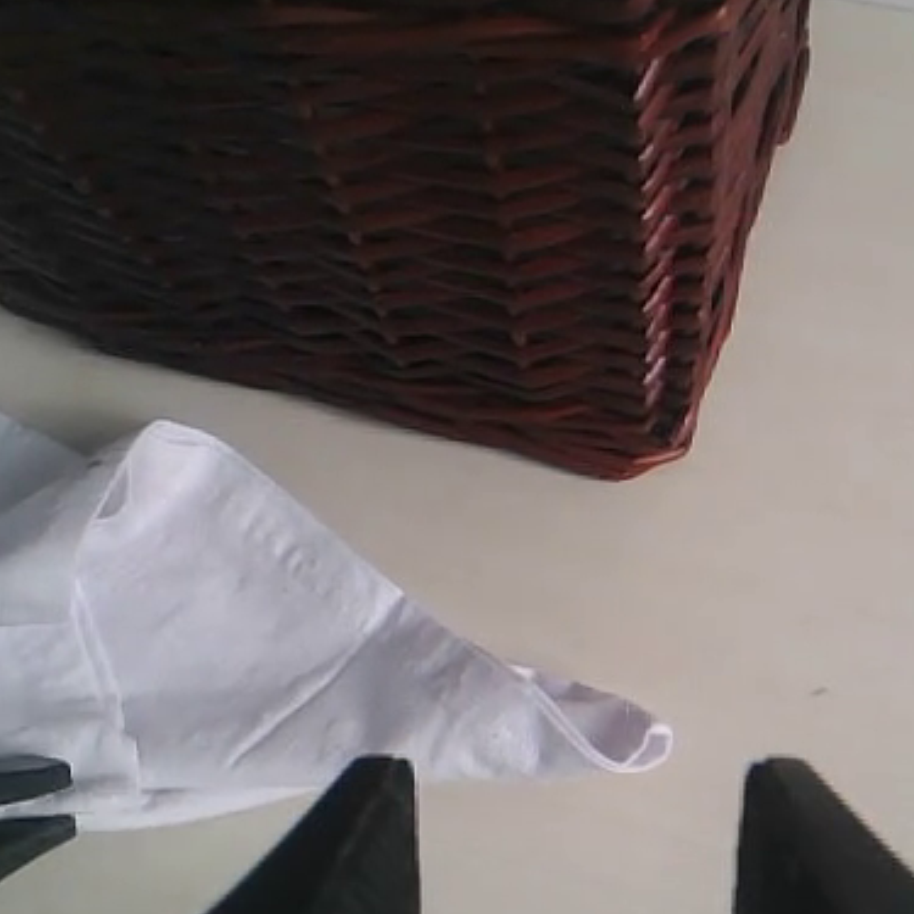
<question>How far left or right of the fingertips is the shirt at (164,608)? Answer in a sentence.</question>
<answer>The lateral move that lines the hand up with the shirt at (164,608) is 14 centimeters to the left.</answer>
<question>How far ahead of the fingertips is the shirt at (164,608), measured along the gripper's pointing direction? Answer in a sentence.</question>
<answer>Projected onto the approach axis, the distance from the fingertips to the shirt at (164,608) comes to 28 centimeters.</answer>
